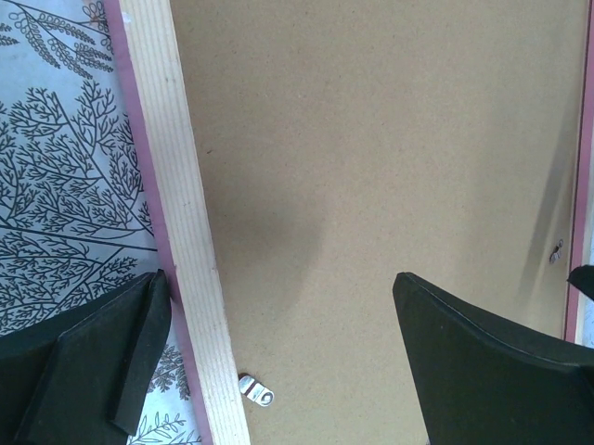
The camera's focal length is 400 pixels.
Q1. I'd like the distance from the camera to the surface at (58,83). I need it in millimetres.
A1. 123mm

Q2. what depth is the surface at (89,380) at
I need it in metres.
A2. 0.089m

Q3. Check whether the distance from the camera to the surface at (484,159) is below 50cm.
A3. yes

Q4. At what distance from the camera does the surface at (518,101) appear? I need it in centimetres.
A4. 26.9cm

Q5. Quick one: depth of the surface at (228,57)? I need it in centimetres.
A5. 15.2cm

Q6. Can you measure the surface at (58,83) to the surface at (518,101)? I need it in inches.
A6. 10.6in

